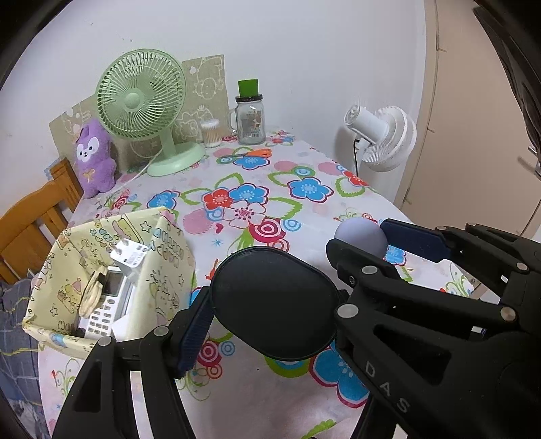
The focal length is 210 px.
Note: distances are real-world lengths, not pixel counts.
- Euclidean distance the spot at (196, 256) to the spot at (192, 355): 21 cm
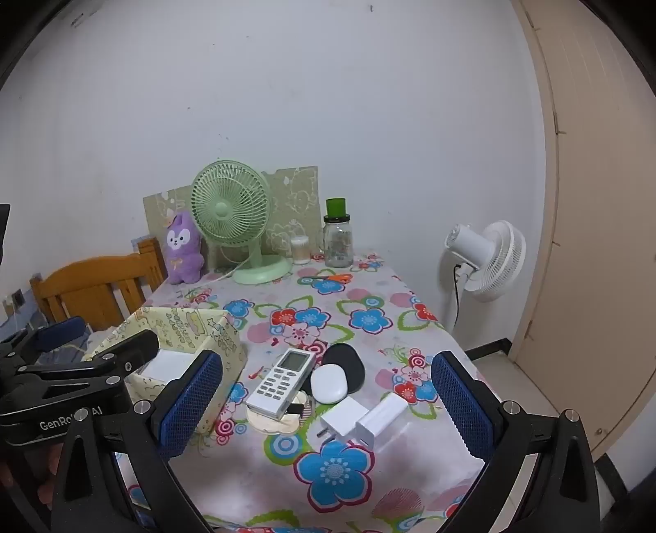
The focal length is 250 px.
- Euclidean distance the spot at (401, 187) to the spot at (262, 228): 48 cm
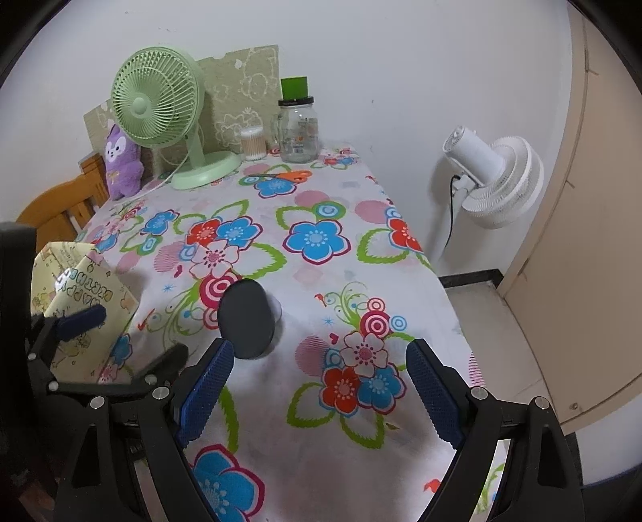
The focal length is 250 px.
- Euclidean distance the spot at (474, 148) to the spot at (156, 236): 68 cm
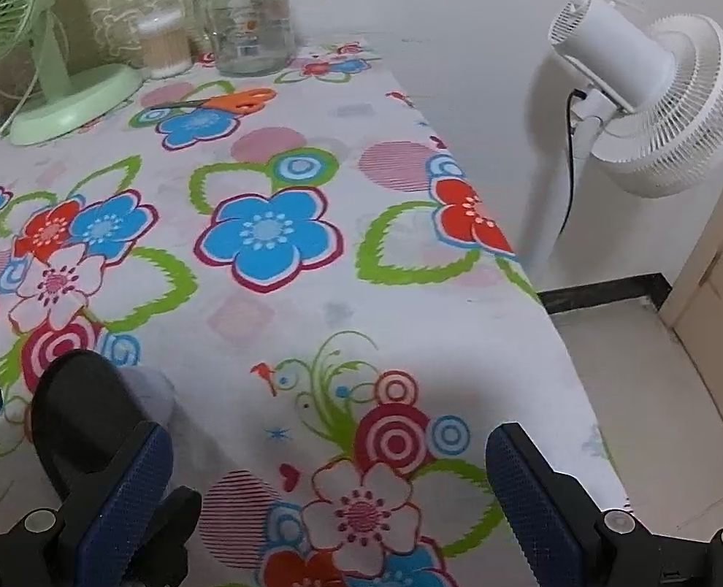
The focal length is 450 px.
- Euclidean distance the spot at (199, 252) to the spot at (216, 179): 7 cm
